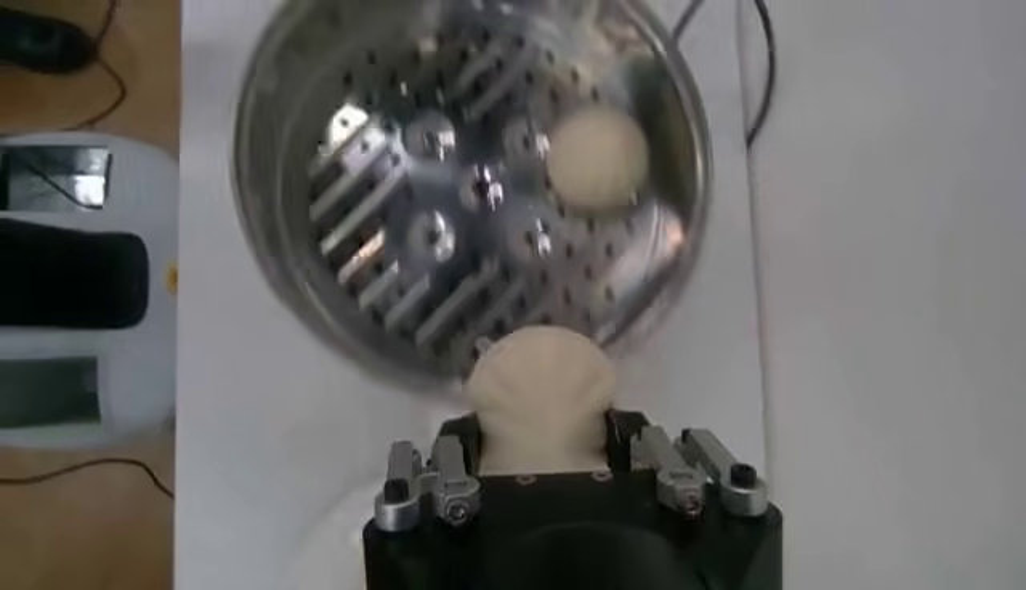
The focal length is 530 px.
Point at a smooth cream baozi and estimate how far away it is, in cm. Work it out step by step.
Position in the image: (542, 385)
Edge pixels: (470, 404), (615, 397)
Apparent size = sqrt((615 - 470)^2 + (404 - 397)^2) = 145 px
Physical size: about 6.6 cm
Distance = focal length * physical size / apparent size = 530 * 6.6 / 145 = 24.1 cm
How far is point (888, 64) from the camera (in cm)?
64.3
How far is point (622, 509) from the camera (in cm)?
15.0
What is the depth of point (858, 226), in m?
0.623
